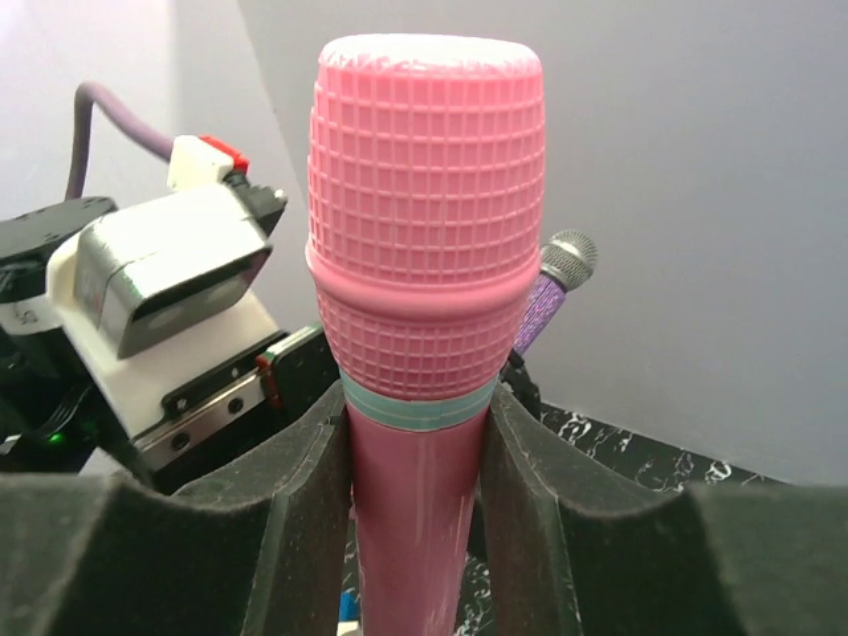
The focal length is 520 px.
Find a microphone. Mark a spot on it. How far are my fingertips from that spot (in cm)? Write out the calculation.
Where the fingertips would meet: pixel (419, 392), depth ≈ 14.9 cm
Microphone: pixel (428, 122), depth ≈ 7.2 cm
Ahead = object depth - fingertip depth = 7.2 - 14.9 = -7.7 cm
Right of the fingertips ≈ 0.2 cm
Down from the fingertips ≈ -4.8 cm
Total distance = sqrt(ahead^2 + right^2 + down^2) = sqrt((-7.7)^2 + 0.2^2 + (-4.8)^2) = 9.1 cm
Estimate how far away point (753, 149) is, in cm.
54.0
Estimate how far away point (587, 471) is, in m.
0.083
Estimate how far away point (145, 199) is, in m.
0.786
